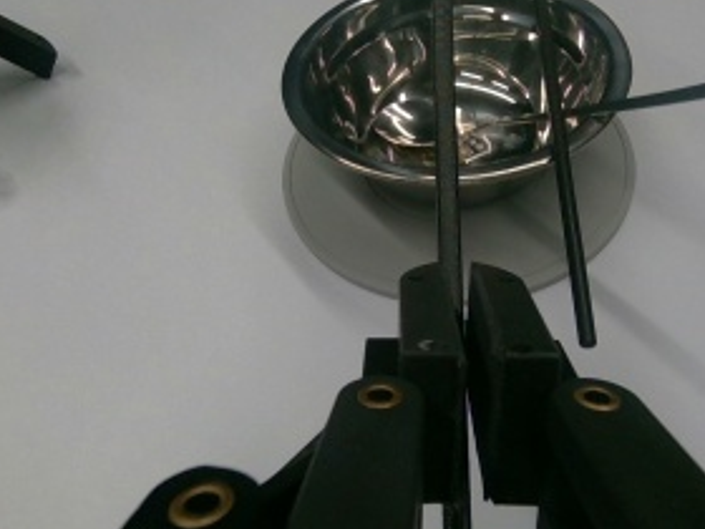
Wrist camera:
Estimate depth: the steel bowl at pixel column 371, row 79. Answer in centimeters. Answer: It's roughly 25.9cm from the lens.
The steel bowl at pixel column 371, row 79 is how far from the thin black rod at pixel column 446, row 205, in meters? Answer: Looks like 0.163m.
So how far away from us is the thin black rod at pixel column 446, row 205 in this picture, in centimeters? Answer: 11.4cm from the camera.
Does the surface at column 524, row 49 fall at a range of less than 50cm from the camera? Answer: yes
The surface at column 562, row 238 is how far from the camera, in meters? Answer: I'd say 0.215m.
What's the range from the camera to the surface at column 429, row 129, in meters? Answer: That's 0.253m.
